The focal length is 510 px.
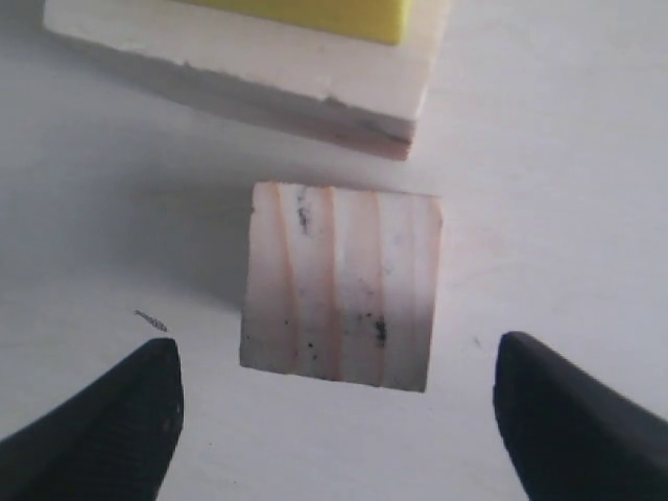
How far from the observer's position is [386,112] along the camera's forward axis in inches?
3.87

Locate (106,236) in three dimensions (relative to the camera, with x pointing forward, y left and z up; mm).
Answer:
(192, 84, -2)

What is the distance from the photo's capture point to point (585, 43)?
169 mm

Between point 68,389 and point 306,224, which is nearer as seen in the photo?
point 306,224

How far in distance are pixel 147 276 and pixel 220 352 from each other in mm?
39

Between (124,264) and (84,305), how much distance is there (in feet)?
0.074

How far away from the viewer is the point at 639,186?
0.169 m

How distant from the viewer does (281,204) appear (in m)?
0.133

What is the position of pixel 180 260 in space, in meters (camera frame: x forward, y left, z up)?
(0.189, 0.056, -0.011)

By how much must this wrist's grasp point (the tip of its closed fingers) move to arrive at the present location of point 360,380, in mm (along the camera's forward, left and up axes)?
(12, -6, -5)

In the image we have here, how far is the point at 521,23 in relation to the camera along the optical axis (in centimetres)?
17.1

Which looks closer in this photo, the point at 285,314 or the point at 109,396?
the point at 109,396

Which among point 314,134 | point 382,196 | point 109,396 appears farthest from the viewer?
point 314,134

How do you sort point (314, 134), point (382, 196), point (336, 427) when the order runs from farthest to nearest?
point (336, 427) > point (314, 134) > point (382, 196)

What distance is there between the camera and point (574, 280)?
0.172 m

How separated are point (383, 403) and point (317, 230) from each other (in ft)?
0.269

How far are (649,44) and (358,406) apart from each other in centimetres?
15.4

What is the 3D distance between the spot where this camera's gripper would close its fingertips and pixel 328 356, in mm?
13

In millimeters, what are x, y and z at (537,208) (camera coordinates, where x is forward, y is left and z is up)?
(173, -68, 7)

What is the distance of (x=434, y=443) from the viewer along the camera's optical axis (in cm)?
18.0

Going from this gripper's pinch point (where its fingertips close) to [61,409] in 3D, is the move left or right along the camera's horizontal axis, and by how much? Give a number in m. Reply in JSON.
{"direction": "left", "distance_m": 0.047}

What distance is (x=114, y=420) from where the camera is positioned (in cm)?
8.7

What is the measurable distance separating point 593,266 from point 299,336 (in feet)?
0.339

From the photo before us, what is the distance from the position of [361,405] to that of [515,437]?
80 millimetres

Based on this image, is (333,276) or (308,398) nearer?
(333,276)

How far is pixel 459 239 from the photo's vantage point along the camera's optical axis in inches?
6.95

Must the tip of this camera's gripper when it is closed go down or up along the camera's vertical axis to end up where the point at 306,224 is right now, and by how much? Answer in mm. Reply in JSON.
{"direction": "up", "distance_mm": 35}
